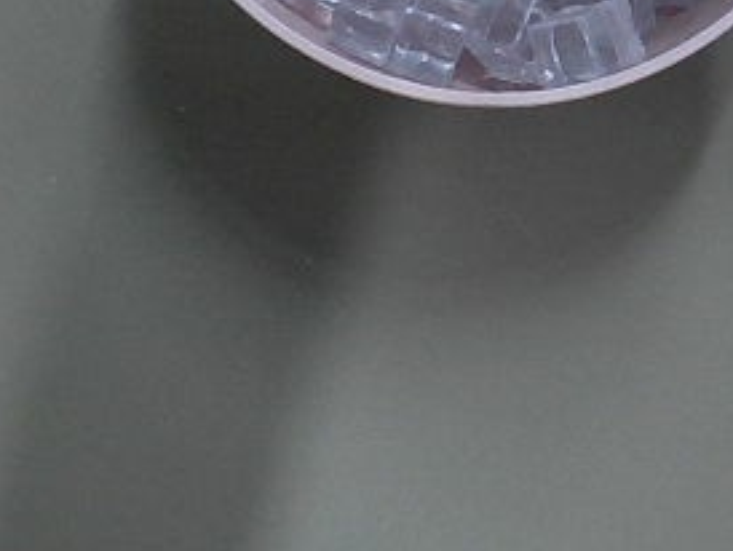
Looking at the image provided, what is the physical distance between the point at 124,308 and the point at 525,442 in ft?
0.461

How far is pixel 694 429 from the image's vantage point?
1.322 ft

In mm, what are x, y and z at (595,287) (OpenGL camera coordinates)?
(76, -4, -408)

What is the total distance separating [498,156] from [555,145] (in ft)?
0.062

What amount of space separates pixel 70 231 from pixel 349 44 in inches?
4.69

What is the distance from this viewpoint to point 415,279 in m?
0.411

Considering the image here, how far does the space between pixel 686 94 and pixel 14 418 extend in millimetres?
248

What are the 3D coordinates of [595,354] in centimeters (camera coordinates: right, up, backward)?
(7.6, -2.6, -40.6)

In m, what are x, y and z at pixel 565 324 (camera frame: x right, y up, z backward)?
(0.066, -0.016, -0.408)

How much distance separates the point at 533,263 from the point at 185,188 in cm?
11.8

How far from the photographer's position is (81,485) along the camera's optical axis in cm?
41.1

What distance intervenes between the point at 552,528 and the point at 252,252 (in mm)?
135

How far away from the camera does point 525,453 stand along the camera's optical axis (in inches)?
15.95

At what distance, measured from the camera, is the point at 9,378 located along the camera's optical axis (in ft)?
1.362

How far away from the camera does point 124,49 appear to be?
421 millimetres

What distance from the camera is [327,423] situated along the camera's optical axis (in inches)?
16.10

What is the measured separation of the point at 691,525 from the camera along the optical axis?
15.78 inches

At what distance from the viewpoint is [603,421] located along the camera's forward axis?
15.93 inches
